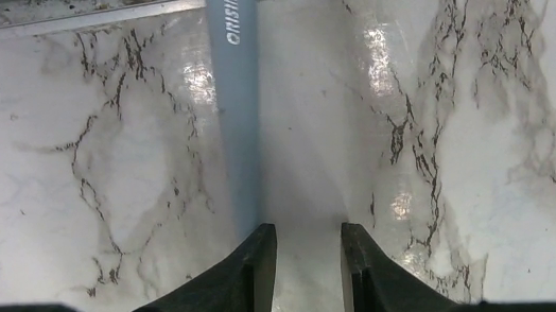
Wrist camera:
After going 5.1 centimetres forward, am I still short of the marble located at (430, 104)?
Nope.
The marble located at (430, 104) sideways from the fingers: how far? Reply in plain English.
4.4 centimetres to the right or so.
